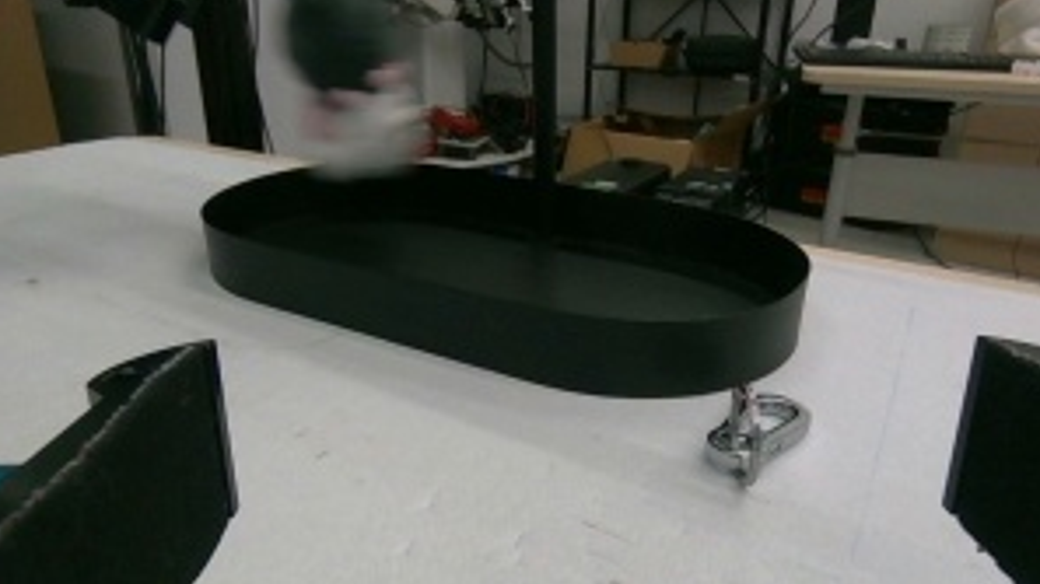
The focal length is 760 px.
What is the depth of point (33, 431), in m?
0.241
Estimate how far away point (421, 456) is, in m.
0.231
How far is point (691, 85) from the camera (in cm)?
311.6
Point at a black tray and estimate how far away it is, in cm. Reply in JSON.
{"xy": [604, 295], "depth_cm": 34.4}
